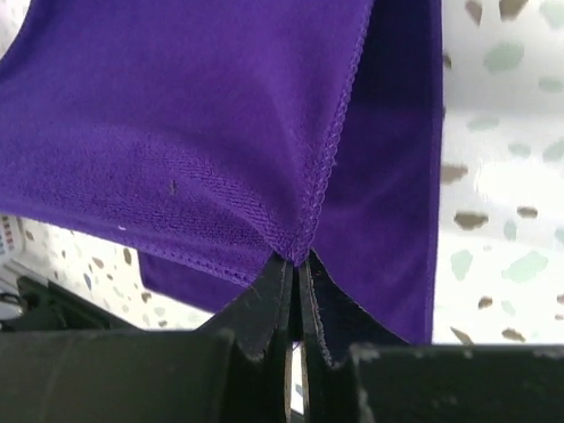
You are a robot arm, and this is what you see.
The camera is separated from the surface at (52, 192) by 20.9 centimeters.
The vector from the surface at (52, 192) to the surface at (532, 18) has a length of 24.4 centimeters.
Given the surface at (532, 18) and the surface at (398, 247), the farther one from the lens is the surface at (398, 247).
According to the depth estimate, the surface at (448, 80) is 24.4 centimeters from the camera.
